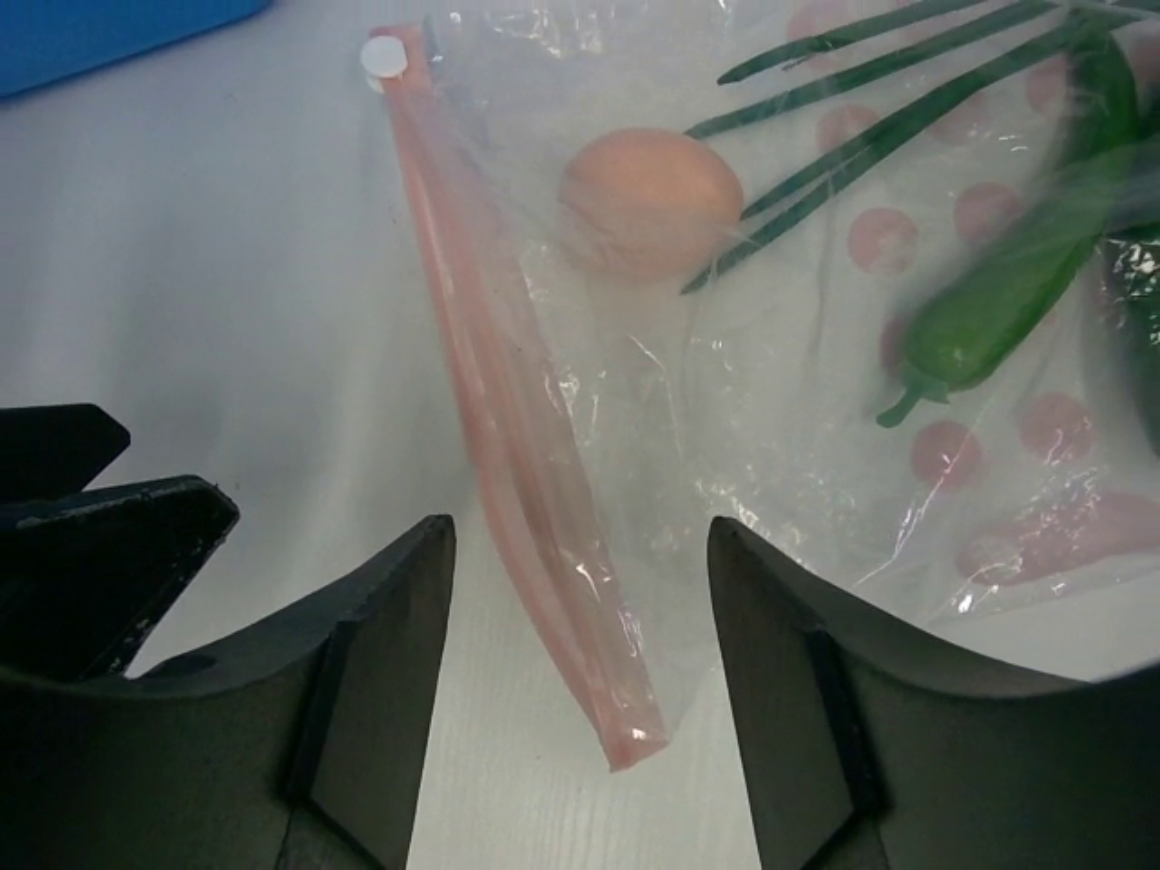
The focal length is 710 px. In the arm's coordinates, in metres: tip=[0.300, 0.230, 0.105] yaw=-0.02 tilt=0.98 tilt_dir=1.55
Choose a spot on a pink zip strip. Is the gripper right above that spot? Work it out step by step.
Pink zip strip: at (517, 472)
Going straight down, the gripper lands at: (583, 529)
Gap right in the picture ≈ -0.022 m
Gap up in the picture ≈ 0.020 m
Picture right, in the arm's axes = (cos(yaw), sin(yaw)) = (cos(-0.02), sin(-0.02)) = (1.000, -0.020)
Picture up, in the arm's axes = (-sin(yaw), cos(yaw)) = (0.020, 1.000)
Move = gap right × picture right + gap up × picture up = -0.022 × (1.000, -0.020) + 0.020 × (0.020, 1.000) = (-0.022, 0.020) m
New position = tip + move = (0.300, 0.230) + (-0.022, 0.020) = (0.278, 0.250) m
Length of the move = √((-0.022)² + 0.020²) = 0.030 m
Lined up (within 0.02 m)? 0.030 ≥ 0.02, so no
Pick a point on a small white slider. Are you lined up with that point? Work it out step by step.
Small white slider: at (383, 57)
Going straight down, the gripper lands at: (583, 529)
Gap right in the picture ≈ -0.070 m
Gap up in the picture ≈ 0.167 m
Picture right, in the arm's axes = (cos(yaw), sin(yaw)) = (cos(-0.02), sin(-0.02)) = (1.000, -0.020)
Picture up, in the arm's axes = (-sin(yaw), cos(yaw)) = (0.020, 1.000)
Move = gap right × picture right + gap up × picture up = -0.070 × (1.000, -0.020) + 0.167 × (0.020, 1.000) = (-0.067, 0.168) m
New position = tip + move = (0.300, 0.230) + (-0.067, 0.168) = (0.233, 0.398) m
Length of the move = √((-0.067)² + 0.168²) = 0.181 m
Lined up (within 0.02 m)? 0.181 ≥ 0.02, so no
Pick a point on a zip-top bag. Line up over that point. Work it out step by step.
Zip-top bag: at (762, 417)
Going straight down, the gripper lands at: (583, 529)
Gap right in the picture ≈ 0.062 m
Gap up in the picture ≈ 0.038 m
Picture right, in the arm's axes = (cos(yaw), sin(yaw)) = (cos(-0.02), sin(-0.02)) = (1.000, -0.020)
Picture up, in the arm's axes = (-sin(yaw), cos(yaw)) = (0.020, 1.000)
Move = gap right × picture right + gap up × picture up = 0.062 × (1.000, -0.020) + 0.038 × (0.020, 1.000) = (0.063, 0.037) m
New position = tip + move = (0.300, 0.230) + (0.063, 0.037) = (0.363, 0.267) m
Length of the move = √(0.063² + 0.037²) = 0.073 m
Already lined up (within 0.02 m)? 0.073 ≥ 0.02, so no
